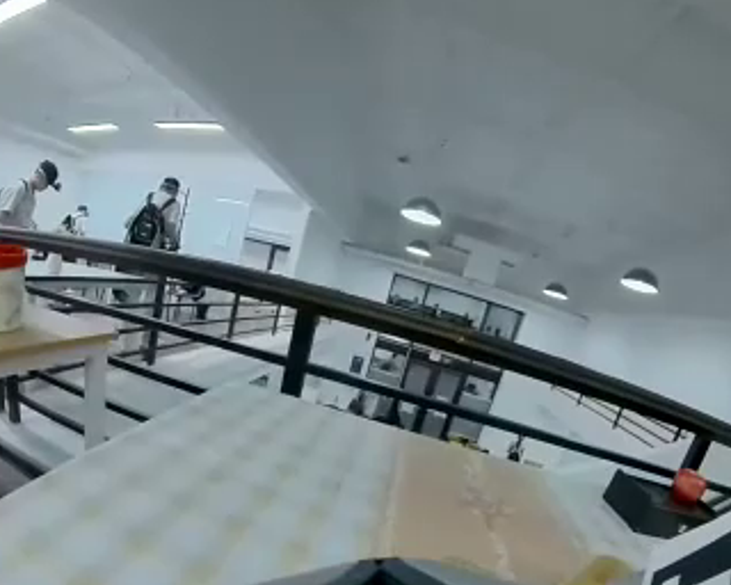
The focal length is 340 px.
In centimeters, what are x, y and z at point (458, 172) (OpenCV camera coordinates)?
(131.0, -177.4, 501.6)

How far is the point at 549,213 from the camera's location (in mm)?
5206

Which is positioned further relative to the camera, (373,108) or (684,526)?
(373,108)

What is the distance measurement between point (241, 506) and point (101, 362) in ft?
2.86

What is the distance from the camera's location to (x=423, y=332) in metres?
0.92

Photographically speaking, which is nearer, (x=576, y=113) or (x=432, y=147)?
(x=576, y=113)

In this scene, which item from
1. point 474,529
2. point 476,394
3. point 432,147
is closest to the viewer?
point 474,529

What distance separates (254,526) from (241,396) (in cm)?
40.3

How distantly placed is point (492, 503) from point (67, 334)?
3.672 feet

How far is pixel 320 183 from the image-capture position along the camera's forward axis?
4.77m

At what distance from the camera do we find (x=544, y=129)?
3.65 meters

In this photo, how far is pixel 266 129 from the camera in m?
3.13

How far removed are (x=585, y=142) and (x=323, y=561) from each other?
463.8cm

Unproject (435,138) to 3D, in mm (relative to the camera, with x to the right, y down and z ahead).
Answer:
(860, -1995, 4409)

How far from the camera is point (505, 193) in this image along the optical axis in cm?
512.9

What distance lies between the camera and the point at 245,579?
22.7 cm

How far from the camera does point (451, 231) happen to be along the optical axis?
6.83m
